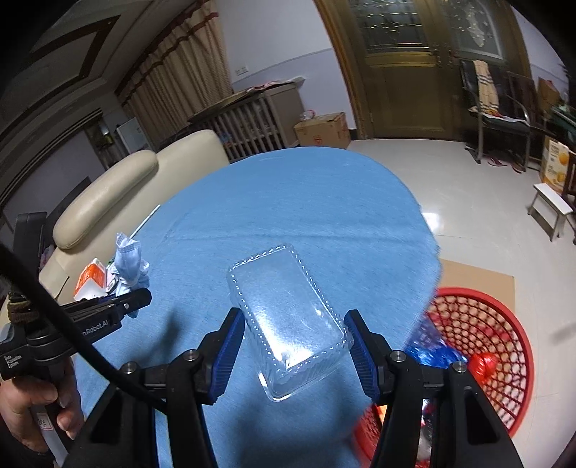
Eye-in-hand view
- depth to the spot at (x=433, y=380): 0.060 m
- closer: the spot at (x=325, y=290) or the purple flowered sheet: Not visible
- which nearer the spot at (x=278, y=106) or the spot at (x=373, y=130): The spot at (x=278, y=106)
